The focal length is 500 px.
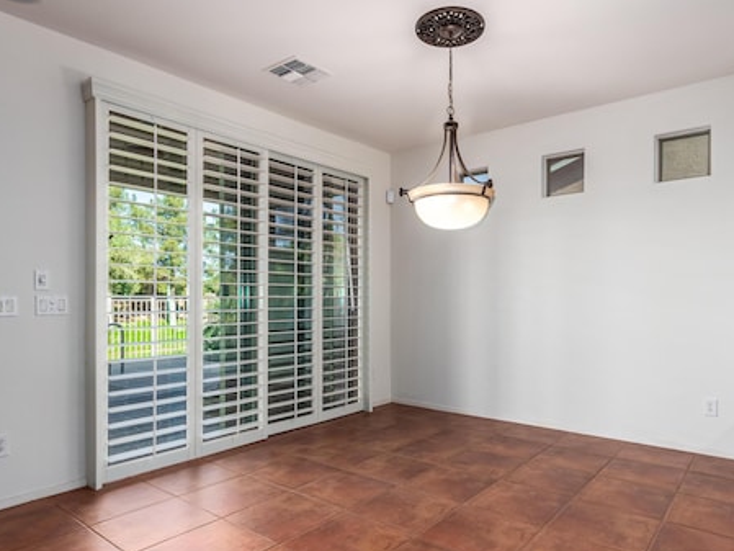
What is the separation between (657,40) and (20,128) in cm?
370

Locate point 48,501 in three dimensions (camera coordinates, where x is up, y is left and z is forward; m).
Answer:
(-1.27, 1.78, 2.87)

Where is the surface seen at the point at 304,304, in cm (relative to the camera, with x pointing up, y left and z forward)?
(-27, 54, 444)

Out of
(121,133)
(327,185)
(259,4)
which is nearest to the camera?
(259,4)

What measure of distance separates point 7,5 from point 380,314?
3656 millimetres

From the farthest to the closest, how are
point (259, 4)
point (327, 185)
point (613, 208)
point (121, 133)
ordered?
point (327, 185), point (613, 208), point (121, 133), point (259, 4)

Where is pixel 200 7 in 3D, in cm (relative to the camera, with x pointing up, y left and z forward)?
(142, 87, 276)

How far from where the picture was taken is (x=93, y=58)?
322cm

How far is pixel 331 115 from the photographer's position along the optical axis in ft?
14.1

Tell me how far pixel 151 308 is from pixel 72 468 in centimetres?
104

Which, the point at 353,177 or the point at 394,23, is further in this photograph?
the point at 353,177

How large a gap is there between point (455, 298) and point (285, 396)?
1847 mm

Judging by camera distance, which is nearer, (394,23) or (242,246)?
(394,23)

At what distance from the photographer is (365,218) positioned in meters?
5.11

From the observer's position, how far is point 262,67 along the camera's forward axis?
3.44 meters

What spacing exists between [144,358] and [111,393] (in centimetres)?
27

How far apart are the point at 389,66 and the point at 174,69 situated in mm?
1463

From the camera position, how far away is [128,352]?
3206 millimetres

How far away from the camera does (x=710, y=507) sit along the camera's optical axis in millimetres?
2552

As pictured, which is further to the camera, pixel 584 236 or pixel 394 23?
pixel 584 236

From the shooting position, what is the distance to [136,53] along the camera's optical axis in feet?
10.8

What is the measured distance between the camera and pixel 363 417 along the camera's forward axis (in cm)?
473

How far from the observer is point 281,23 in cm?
290
